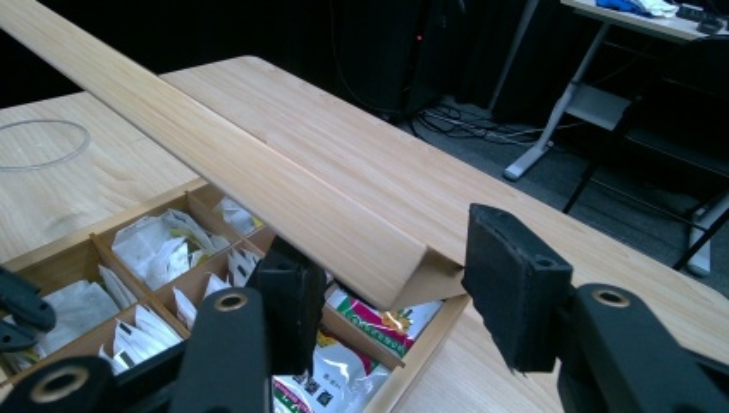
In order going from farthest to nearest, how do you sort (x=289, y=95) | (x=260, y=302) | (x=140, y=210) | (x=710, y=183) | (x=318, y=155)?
(x=710, y=183)
(x=289, y=95)
(x=318, y=155)
(x=140, y=210)
(x=260, y=302)

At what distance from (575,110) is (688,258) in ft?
2.668

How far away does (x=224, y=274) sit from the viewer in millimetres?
256

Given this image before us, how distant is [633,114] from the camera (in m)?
1.319

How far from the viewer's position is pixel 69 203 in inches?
13.10

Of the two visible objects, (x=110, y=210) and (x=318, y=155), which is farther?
(x=318, y=155)

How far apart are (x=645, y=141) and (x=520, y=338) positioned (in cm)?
164.3

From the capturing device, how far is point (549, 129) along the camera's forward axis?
6.305ft

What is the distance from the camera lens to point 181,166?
1.414ft

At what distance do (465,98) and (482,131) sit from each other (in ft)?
1.232

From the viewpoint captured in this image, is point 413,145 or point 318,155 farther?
point 413,145

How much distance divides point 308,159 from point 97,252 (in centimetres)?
27.0

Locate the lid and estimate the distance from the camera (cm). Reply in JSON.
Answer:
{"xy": [284, 197], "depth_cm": 7.7}

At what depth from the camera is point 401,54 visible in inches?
66.69

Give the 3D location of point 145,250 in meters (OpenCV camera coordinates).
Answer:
(-0.157, 0.032, 0.267)

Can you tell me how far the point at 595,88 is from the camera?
1.905 metres

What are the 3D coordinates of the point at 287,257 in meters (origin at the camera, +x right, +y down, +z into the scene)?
(-0.015, 0.010, 0.076)

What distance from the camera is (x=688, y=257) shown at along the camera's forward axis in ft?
4.674
